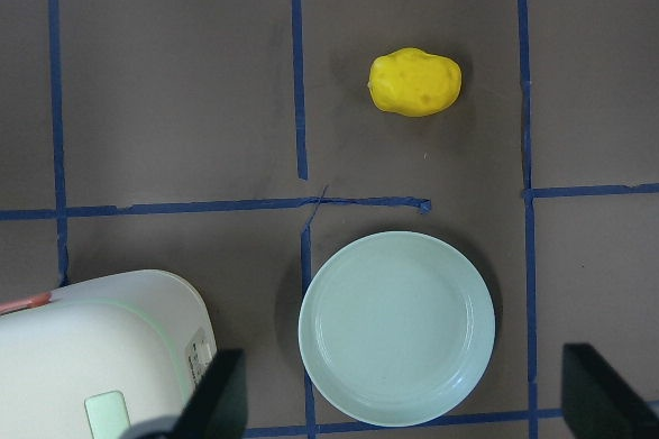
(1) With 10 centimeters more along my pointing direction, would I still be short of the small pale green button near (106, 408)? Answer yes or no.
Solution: yes
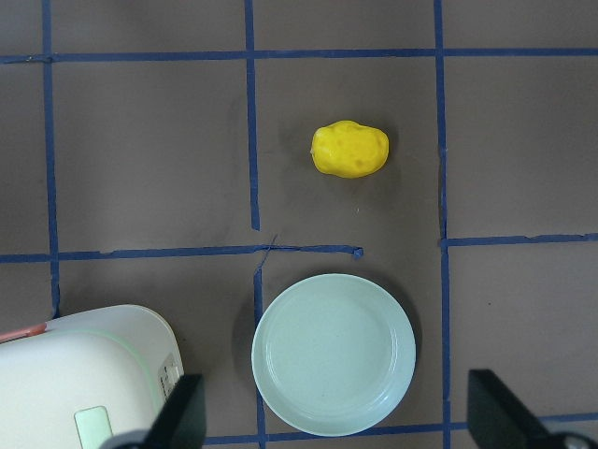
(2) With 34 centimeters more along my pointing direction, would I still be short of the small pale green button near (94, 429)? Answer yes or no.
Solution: no
